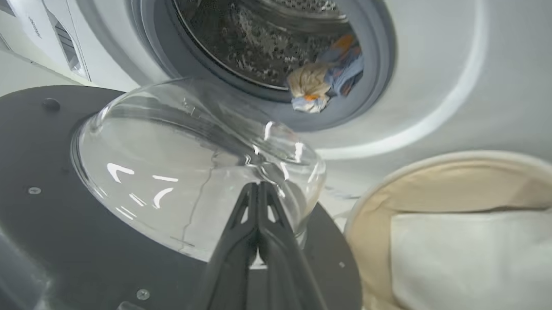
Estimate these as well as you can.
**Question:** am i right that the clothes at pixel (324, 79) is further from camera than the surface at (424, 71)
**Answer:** yes

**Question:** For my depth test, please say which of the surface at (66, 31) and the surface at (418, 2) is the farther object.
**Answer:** The surface at (66, 31) is further.

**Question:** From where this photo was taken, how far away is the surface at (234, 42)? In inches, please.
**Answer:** I'd say 21.1 inches.

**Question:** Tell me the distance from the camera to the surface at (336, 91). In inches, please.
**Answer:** 16.3 inches from the camera.

